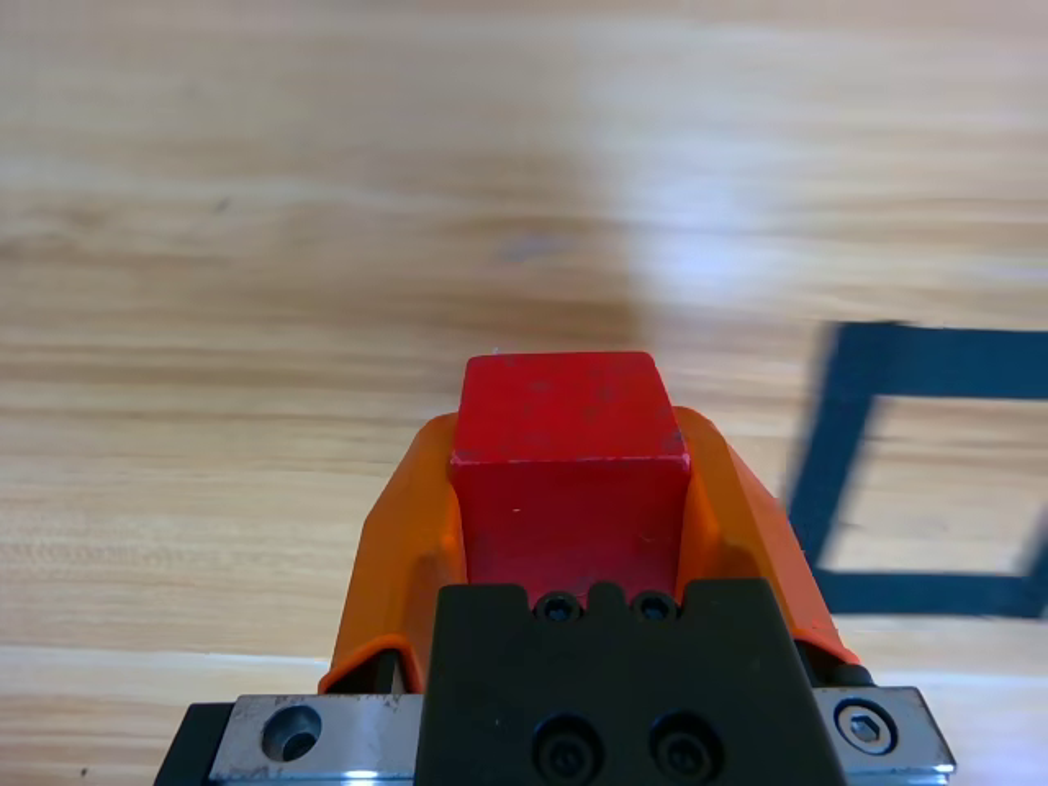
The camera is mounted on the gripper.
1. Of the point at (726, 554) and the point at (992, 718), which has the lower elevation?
point at (992, 718)
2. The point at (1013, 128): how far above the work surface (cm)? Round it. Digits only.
0
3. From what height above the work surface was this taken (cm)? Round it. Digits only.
15
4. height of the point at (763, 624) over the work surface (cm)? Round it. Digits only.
10
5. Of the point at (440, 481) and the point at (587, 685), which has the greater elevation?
point at (587, 685)
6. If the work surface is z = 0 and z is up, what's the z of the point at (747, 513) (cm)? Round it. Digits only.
7
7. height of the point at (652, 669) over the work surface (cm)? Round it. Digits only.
10
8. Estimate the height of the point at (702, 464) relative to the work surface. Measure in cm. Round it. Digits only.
6
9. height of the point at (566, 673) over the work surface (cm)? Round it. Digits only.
10
